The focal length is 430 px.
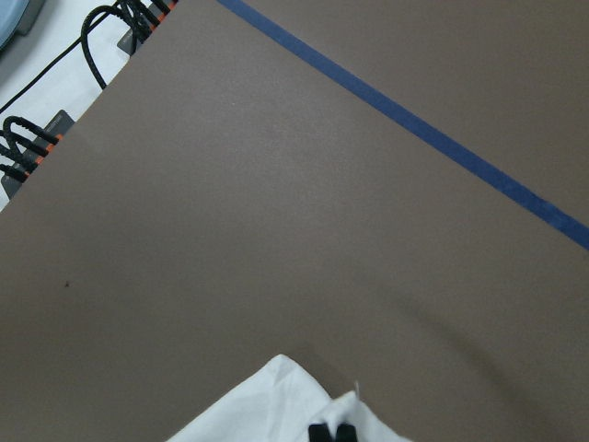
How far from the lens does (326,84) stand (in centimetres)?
27.1

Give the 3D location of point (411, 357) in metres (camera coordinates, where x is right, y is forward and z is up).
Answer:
(0.062, 0.225, -0.073)

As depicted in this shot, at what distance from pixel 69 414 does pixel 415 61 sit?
0.992 feet

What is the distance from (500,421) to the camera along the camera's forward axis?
211 mm

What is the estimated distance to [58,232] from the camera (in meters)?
0.288

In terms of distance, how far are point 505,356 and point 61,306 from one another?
0.266 meters

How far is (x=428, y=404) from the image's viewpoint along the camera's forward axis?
0.219 metres

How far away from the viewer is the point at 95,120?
0.302 m

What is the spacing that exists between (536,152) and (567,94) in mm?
39

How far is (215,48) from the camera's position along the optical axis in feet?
0.967

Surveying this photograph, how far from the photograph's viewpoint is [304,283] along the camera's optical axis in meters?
0.246

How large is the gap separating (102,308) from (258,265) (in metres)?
0.105

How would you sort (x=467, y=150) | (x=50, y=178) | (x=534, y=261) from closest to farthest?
(x=534, y=261) → (x=467, y=150) → (x=50, y=178)

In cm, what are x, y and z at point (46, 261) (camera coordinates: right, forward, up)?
(-16.7, 28.5, -2.8)

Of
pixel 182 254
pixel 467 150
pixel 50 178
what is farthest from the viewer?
pixel 50 178

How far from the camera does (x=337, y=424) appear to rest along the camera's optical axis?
196mm

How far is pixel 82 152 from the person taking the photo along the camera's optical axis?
11.74 inches

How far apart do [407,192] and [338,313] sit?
0.261 feet

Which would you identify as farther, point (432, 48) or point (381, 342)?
point (432, 48)

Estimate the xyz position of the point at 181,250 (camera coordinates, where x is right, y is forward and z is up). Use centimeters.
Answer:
(-7.1, 26.7, -1.9)

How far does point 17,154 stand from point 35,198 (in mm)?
60

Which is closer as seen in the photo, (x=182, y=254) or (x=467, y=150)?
(x=467, y=150)

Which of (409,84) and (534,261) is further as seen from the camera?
(409,84)
